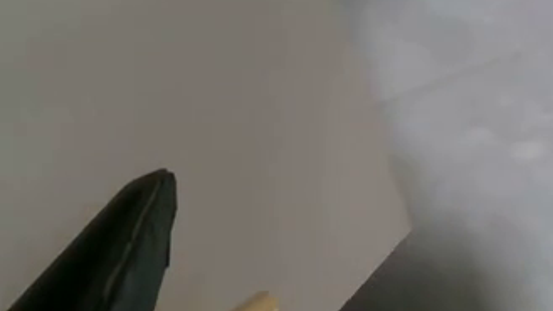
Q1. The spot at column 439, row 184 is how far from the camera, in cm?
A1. 71.4

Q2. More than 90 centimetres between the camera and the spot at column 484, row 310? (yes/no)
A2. No

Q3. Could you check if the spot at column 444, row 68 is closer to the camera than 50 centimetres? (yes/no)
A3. No

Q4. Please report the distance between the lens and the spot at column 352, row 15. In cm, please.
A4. 75.7

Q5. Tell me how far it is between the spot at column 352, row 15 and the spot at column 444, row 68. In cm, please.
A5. 14.5

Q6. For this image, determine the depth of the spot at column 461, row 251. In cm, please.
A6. 70.9

